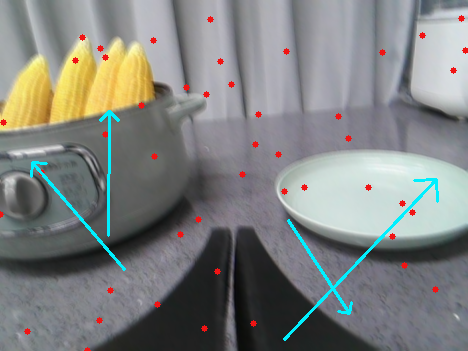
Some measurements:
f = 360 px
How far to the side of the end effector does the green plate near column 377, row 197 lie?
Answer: Right: 15.7cm.
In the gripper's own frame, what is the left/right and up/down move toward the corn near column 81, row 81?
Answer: Left: 18.5cm, up: 0.5cm.
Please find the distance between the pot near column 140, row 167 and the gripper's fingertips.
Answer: 23.7cm.
